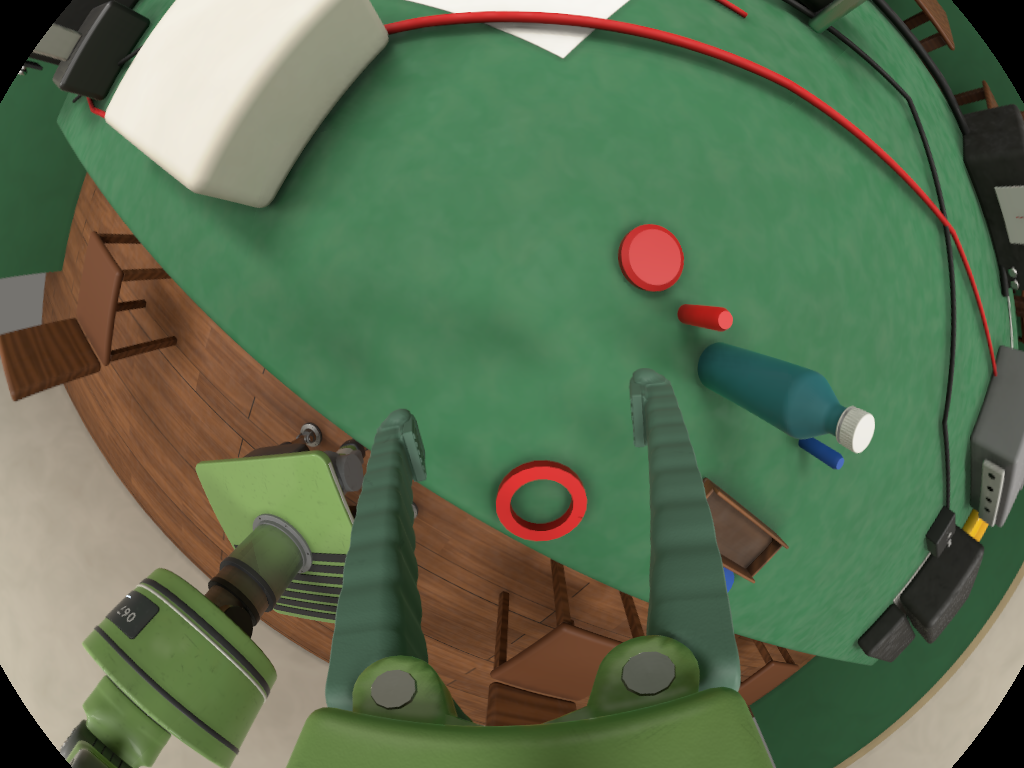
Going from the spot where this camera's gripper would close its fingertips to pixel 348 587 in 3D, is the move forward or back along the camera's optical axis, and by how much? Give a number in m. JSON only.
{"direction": "back", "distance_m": 0.154}

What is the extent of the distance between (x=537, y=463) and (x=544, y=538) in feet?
0.335

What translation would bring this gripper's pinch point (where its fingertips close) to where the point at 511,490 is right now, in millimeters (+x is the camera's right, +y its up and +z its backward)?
(-9, -97, -151)

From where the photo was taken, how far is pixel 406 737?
30 millimetres

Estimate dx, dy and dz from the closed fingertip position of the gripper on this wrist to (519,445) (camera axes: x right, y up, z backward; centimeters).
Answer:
(0.0, -4.6, -15.4)

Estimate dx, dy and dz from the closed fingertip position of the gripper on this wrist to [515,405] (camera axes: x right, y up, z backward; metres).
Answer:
(-0.004, -0.001, -0.143)

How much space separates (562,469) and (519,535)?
4.06 inches

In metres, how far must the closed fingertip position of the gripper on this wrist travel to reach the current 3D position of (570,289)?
0.170

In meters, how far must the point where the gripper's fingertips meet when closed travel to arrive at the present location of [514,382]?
0.139

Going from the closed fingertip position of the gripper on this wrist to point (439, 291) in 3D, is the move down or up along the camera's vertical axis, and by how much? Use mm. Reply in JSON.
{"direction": "up", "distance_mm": 117}

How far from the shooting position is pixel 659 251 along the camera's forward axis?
1.031ft

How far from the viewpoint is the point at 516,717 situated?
2.694ft

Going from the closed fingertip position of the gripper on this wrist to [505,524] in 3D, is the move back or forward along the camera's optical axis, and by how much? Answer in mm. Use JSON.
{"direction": "forward", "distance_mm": 163}

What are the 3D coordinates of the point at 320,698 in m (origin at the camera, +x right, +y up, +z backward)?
(-1.244, -2.043, -1.384)

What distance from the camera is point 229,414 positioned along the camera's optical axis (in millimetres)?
1211

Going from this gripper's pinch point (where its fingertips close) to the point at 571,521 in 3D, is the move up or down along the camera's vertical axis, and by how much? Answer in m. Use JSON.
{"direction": "down", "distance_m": 0.141}

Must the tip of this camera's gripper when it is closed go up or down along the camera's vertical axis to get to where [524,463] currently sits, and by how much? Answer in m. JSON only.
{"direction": "down", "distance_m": 0.068}

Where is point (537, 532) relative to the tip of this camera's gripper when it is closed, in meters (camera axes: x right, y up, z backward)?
(0.023, -0.157, -0.165)

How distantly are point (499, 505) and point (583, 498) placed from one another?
9.7cm

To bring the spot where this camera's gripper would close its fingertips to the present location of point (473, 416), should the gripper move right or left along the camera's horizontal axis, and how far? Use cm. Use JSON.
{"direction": "left", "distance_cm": 5.0}
